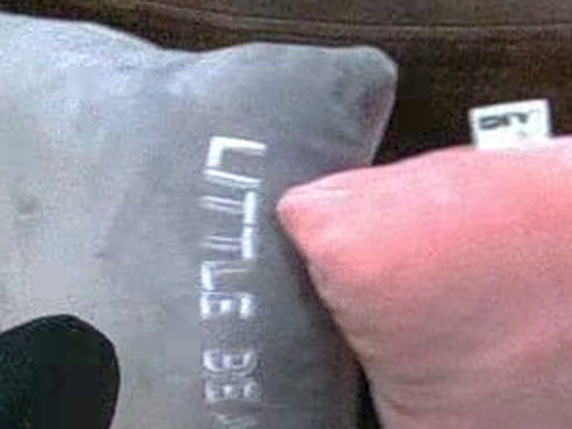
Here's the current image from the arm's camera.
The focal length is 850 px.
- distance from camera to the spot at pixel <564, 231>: 0.33 metres
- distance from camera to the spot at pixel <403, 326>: 0.35 metres
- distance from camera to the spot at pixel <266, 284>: 0.36 metres
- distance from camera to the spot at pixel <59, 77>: 0.40 metres
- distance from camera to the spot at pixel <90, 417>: 0.09 metres
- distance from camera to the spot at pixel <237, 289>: 0.36 metres
